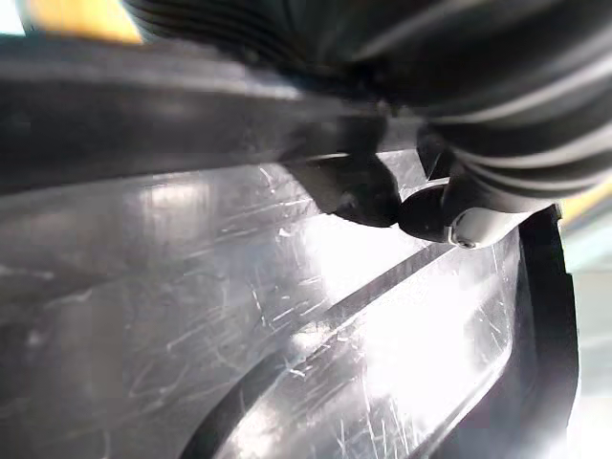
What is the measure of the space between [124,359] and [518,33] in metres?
0.10

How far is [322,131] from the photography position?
0.248 feet

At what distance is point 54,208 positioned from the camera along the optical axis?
66 mm

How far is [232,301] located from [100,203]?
0.04 meters

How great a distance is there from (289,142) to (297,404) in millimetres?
94

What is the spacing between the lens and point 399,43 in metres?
0.05

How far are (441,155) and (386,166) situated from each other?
23 millimetres

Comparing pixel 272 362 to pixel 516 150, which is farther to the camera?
pixel 272 362

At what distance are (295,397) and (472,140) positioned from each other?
10.1cm

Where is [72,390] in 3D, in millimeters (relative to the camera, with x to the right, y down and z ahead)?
(-57, 35, 67)

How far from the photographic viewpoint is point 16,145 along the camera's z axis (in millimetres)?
45

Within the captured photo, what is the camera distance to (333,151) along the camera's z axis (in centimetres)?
8.9

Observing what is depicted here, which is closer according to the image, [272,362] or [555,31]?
[555,31]

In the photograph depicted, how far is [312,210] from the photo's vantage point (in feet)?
0.33

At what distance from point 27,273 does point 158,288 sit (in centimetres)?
2.7

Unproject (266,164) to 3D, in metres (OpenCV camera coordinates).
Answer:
(-0.015, -0.023, 0.089)

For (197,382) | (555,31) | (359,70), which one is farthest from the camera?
(197,382)

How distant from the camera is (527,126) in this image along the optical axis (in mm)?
56

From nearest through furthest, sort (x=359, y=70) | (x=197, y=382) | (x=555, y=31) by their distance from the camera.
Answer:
(x=555, y=31) < (x=359, y=70) < (x=197, y=382)

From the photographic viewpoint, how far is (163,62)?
1.72 inches

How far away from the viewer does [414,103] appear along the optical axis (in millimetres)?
61

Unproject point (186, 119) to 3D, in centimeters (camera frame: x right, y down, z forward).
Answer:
(-2.4, -2.3, 5.5)

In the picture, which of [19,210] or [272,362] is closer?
[19,210]
